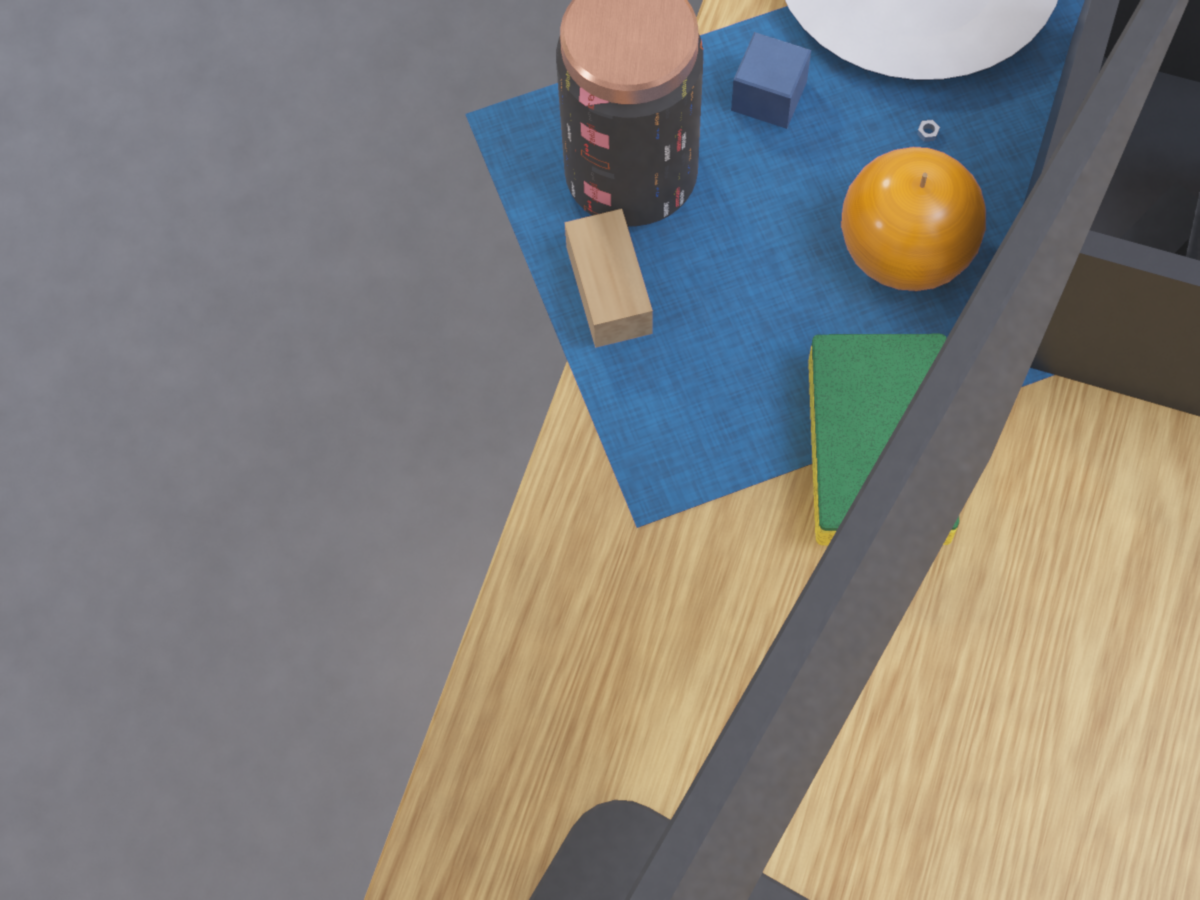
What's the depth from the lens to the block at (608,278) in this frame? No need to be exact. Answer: around 38 inches
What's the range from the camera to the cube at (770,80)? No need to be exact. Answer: around 39 inches
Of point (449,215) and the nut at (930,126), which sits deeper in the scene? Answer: point (449,215)
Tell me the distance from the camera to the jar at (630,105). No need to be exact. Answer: around 35 inches
